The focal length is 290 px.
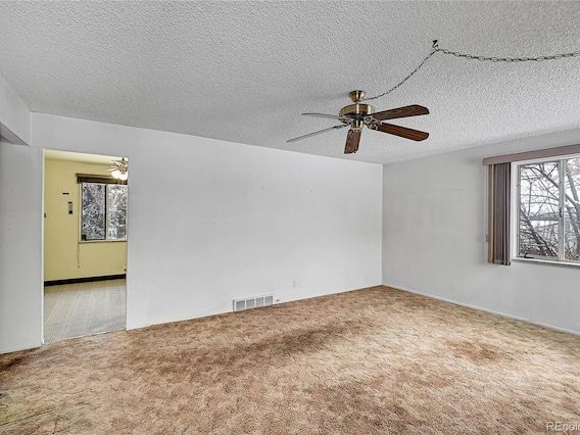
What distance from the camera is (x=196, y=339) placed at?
10.4 ft

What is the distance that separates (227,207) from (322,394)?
2.71 metres

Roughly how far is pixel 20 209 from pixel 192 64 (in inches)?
98.8

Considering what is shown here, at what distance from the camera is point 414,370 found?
261 centimetres

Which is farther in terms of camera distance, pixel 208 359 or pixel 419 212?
pixel 419 212

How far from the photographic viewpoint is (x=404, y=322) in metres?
3.79

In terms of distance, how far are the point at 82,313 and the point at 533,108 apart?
5.91m

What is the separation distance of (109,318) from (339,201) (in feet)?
13.1

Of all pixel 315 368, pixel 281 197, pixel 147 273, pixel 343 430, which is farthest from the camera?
pixel 281 197

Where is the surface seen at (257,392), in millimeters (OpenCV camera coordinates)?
(-253, 1367, 2233)

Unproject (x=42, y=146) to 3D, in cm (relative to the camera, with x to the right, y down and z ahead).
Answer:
(-267, -76, 304)

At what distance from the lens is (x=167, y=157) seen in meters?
3.70

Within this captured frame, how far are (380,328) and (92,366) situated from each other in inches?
122

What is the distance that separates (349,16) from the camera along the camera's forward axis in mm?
1542

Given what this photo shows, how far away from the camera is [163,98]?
2.63m

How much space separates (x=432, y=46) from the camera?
1.81m

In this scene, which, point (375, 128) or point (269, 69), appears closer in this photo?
point (269, 69)

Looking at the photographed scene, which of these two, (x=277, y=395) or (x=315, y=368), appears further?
(x=315, y=368)

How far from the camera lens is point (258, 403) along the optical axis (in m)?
2.10

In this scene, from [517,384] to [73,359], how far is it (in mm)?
3974

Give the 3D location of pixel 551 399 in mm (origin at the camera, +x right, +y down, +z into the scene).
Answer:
(1995, 1388, 2212)

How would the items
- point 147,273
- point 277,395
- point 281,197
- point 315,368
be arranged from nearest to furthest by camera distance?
point 277,395, point 315,368, point 147,273, point 281,197

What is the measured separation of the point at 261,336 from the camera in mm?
3303
